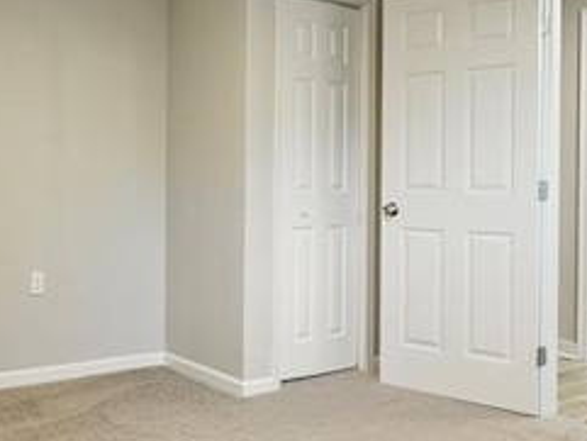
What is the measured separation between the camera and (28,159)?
376cm

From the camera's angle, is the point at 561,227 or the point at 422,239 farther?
the point at 561,227

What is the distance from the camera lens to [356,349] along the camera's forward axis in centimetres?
456

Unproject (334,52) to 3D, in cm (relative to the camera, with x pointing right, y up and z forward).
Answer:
(21, 97, 434)

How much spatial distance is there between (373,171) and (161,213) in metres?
1.26

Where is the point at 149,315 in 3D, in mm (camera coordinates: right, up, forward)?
(-862, -559, 4328)

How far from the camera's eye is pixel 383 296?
169 inches

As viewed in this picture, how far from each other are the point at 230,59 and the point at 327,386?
71.6 inches

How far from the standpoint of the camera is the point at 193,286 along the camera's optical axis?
4.19 meters

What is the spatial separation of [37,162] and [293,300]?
1596 millimetres

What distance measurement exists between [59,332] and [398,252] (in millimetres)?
1900

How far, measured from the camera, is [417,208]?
13.7 ft

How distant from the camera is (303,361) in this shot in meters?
4.25

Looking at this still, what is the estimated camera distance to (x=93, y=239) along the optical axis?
4.06m

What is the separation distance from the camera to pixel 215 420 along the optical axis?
3452 millimetres

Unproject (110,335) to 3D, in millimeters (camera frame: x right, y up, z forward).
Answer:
(-1055, -655, 4159)

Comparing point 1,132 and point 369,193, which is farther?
point 369,193

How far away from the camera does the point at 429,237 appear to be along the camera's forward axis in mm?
4132

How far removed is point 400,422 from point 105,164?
2.01 m

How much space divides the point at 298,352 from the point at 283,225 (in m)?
0.72
